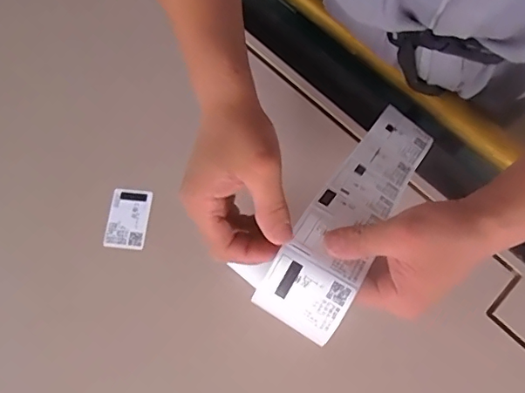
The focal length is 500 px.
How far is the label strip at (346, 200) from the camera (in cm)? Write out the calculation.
Opposite edges: (412, 123), (285, 324)
Physical span: about 21.4 cm
Span in the image = sqrt((412 - 285)^2 + (324 - 123)^2) = 238 px
Distance from the camera = focal length * physical span / span in the image = 500 * 21.4 / 238 = 45.0 cm
